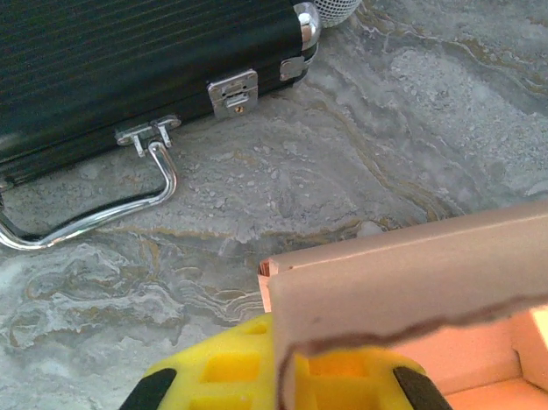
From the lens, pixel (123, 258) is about 0.207 m away.
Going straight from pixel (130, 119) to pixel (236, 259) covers 0.098 m.
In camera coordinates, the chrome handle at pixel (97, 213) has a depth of 0.198 m.
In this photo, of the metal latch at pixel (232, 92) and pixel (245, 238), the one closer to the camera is the metal latch at pixel (232, 92).
